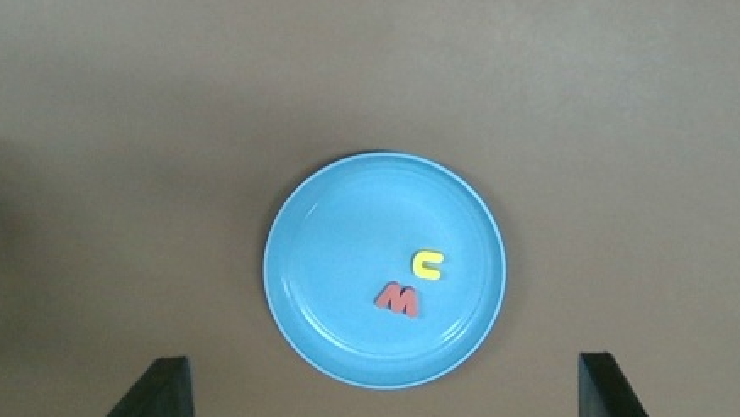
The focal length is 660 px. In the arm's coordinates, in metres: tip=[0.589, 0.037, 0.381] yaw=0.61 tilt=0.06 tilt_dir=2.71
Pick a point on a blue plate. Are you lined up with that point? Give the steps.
Blue plate: at (383, 250)
Going straight down, the gripper lands at: (427, 169)
Error right in the image ≈ -0.037 m
Error up in the image ≈ -0.069 m
Image right, in the arm's axes = (cos(yaw), sin(yaw)) = (cos(0.61), sin(0.61)) = (0.820, 0.573)
Image up, in the arm's axes = (-sin(yaw), cos(yaw)) = (-0.573, 0.820)
Move = error right × image right + error up × image up = -0.037 × (0.820, 0.573) + (-0.069) × (-0.573, 0.820) = (0.009, -0.078) m
New position = tip + move = (0.589, 0.037) + (0.009, -0.078) = (0.598, -0.041) m
Distance to move = √(0.009² + (-0.078)²) = 0.079 m
Lined up (within 0.02 m)? 0.079 ≥ 0.02, so no
